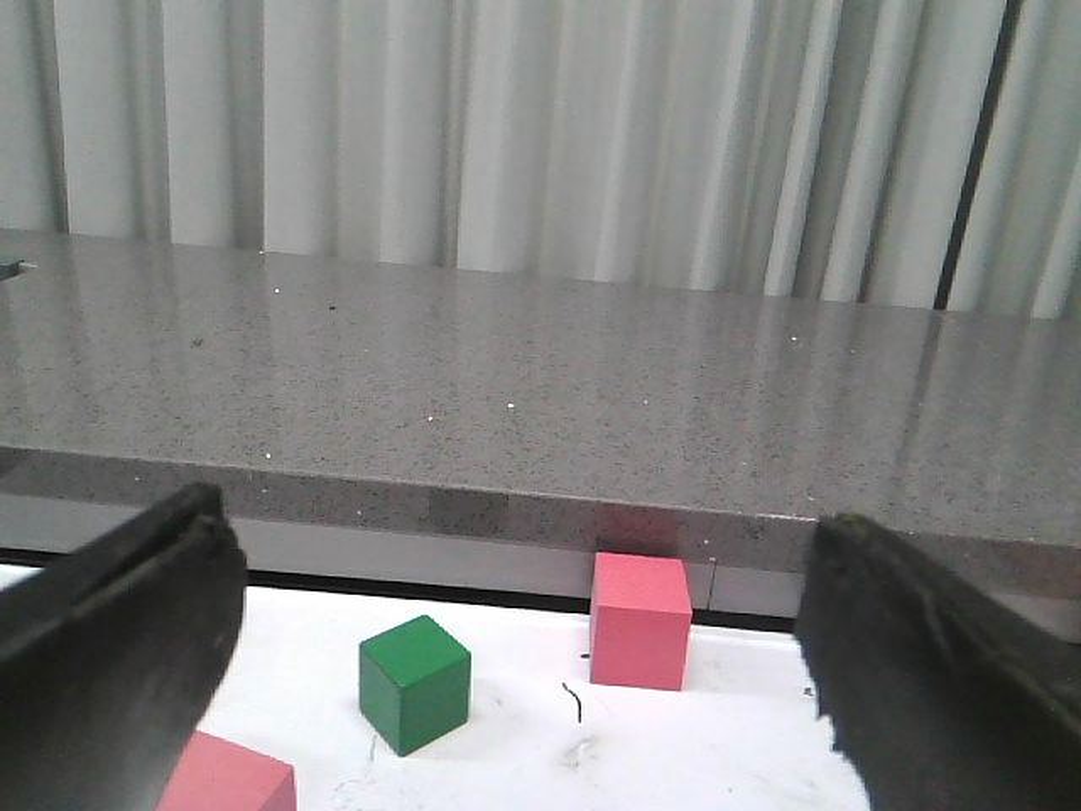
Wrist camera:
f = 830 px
need width of the pink cube at [639, 612]
I need it in centimetres. Just the number.
6.1
For a two-finger grasp, how wide is the green cube at [414, 666]? I need it in centimetres. Just the number.
7.5
Depth reading at the green cube at [414, 666]? I need it in centimetres. Just the number.
47.1
What is the depth value of the pink cube at [639, 612]? I need it in centimetres. Just the number.
51.7
